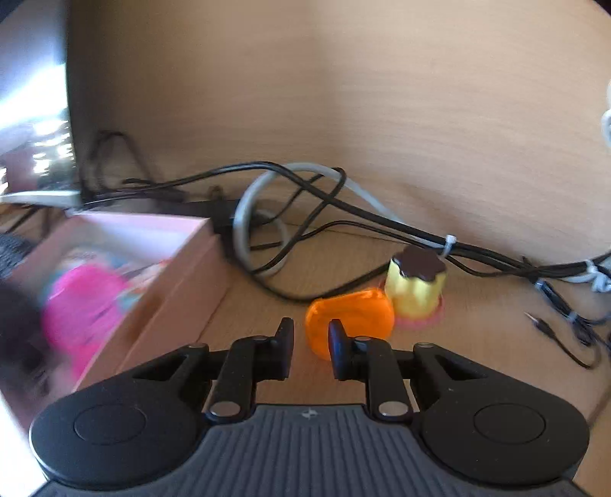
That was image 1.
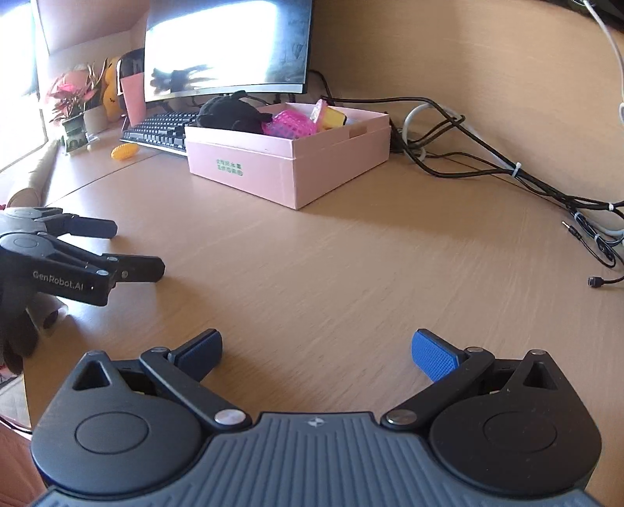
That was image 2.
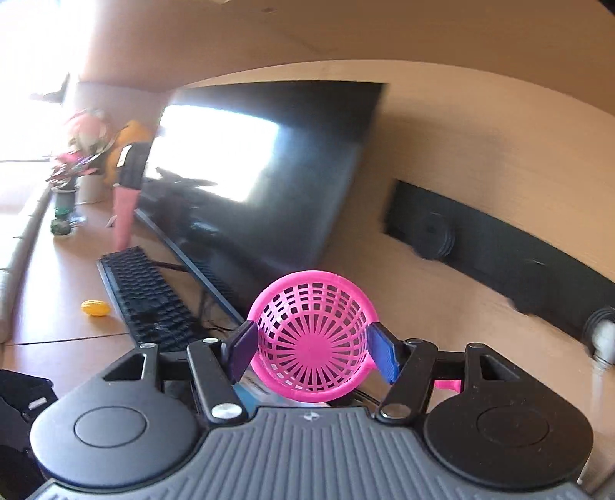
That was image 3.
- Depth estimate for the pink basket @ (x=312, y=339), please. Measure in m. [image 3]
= 0.136
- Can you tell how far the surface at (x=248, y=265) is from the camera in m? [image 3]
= 0.442
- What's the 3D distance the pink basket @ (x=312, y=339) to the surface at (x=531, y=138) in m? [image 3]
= 0.359
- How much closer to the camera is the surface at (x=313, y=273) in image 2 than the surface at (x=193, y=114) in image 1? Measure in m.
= 0.061
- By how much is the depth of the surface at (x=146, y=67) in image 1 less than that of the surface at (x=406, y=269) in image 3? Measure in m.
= 0.164
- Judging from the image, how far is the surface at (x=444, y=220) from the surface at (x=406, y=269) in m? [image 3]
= 0.101
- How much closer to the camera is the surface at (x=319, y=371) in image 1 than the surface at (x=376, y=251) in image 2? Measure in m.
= 0.049
